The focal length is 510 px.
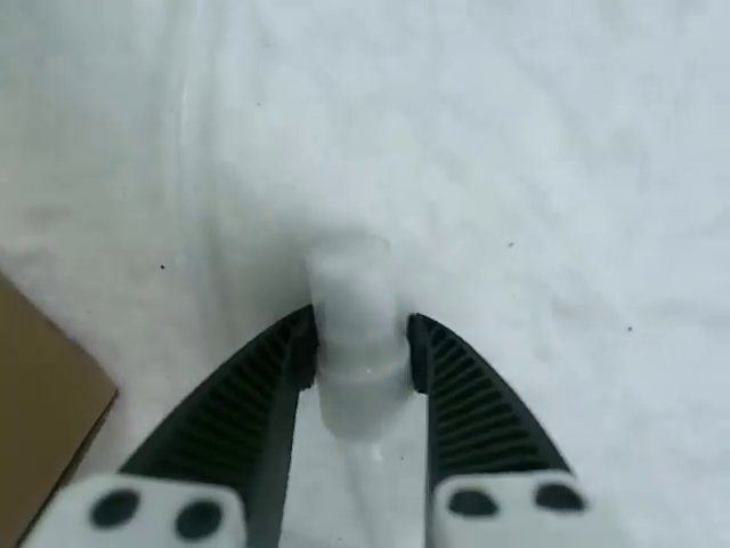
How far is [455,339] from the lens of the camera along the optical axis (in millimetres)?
120

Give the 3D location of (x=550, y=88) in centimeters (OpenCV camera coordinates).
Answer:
(3.7, -4.0, 11.1)

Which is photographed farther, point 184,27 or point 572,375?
point 572,375

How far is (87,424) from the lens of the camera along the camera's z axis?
13.5 cm

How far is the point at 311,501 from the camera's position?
166mm

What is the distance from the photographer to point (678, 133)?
0.374 feet

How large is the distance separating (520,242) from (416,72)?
1.89 inches

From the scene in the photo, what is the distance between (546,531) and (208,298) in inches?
3.77

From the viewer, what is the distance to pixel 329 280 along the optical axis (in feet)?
0.395

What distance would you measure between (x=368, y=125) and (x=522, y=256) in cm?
5.0

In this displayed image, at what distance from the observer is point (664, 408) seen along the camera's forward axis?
14.9cm

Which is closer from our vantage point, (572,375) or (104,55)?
(104,55)

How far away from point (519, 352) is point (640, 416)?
4.3 cm

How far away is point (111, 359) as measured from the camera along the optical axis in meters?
0.143

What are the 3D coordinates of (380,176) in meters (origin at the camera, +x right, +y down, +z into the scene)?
(0.001, -0.023, 0.120)

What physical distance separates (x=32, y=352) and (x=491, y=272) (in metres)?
0.117

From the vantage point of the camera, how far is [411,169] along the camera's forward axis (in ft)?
0.391

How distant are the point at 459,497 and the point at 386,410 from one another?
56 millimetres

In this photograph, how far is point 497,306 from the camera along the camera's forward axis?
0.136 m

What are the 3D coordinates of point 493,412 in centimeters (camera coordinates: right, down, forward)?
(2.2, 2.6, 9.8)
